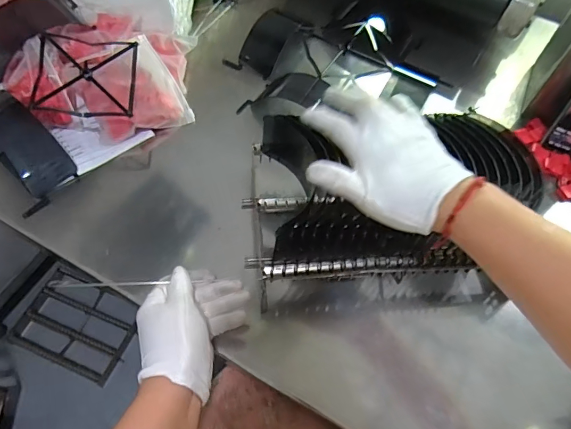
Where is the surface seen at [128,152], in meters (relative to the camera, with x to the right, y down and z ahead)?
(-0.224, -0.089, 0.589)

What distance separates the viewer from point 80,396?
1.168 meters

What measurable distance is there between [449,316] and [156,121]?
2.712ft

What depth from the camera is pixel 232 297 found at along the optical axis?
415 mm

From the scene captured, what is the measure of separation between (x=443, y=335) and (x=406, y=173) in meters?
0.824

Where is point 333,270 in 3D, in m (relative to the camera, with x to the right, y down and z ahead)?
(0.050, 0.058, 0.435)

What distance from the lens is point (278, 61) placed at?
680 millimetres

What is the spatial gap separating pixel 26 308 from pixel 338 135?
47.09 inches

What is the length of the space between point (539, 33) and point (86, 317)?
4.395 feet

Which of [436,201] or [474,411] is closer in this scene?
[436,201]

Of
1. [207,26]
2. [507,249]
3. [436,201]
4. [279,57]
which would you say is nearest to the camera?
[507,249]

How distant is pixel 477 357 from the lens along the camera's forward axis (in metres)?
0.990

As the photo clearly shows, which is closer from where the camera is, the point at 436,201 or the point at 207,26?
the point at 436,201

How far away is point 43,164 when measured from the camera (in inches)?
21.02

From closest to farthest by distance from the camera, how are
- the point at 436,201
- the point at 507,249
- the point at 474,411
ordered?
the point at 507,249 < the point at 436,201 < the point at 474,411

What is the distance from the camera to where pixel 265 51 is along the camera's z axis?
2.215 feet

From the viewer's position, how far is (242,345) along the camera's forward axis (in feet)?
1.584

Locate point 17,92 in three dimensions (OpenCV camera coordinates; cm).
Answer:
(-35.4, -16.0, 54.2)

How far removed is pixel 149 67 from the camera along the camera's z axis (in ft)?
1.927

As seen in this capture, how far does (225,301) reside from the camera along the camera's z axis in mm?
413

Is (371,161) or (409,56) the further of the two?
(409,56)

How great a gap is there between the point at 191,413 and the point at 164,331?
7.0 centimetres

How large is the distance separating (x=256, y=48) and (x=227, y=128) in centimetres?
13.9
